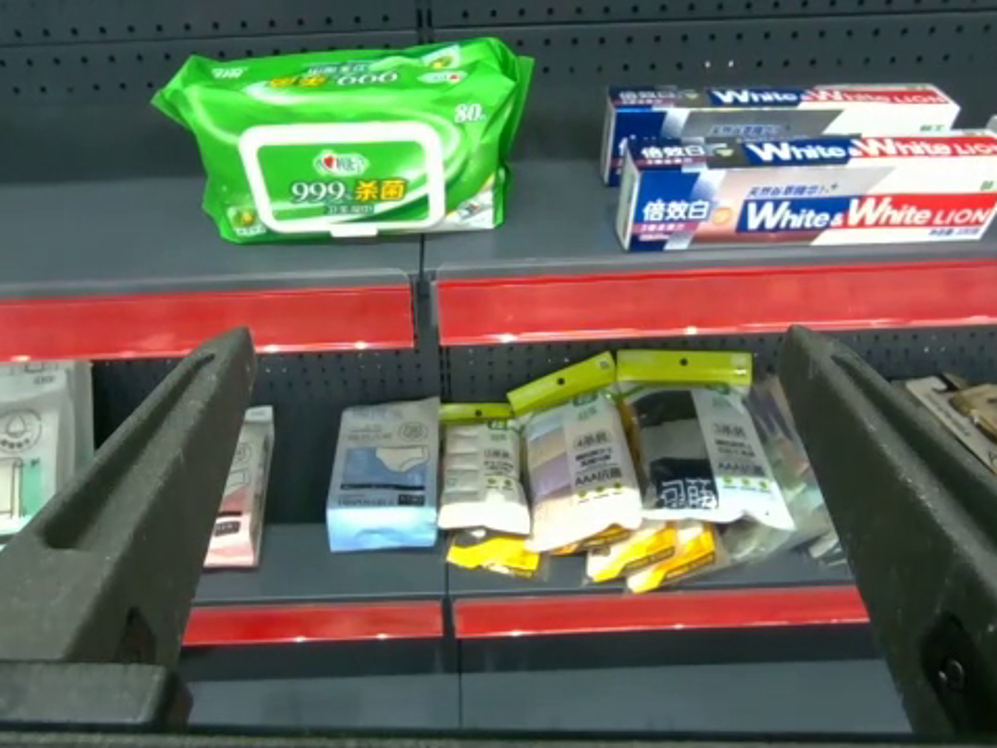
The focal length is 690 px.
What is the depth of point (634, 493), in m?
0.706
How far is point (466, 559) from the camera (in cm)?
75.2
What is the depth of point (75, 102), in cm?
64.1
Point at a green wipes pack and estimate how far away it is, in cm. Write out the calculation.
Position in the image: (354, 138)
Edge pixels: (201, 151), (514, 132)
Apparent size = √((514 - 201)² + (151 - 132)²) = 314 px
True size ≈ 18.4 cm
Distance = focal length · true size / apparent size = 690 · 18.4 / 314 = 40.4 cm
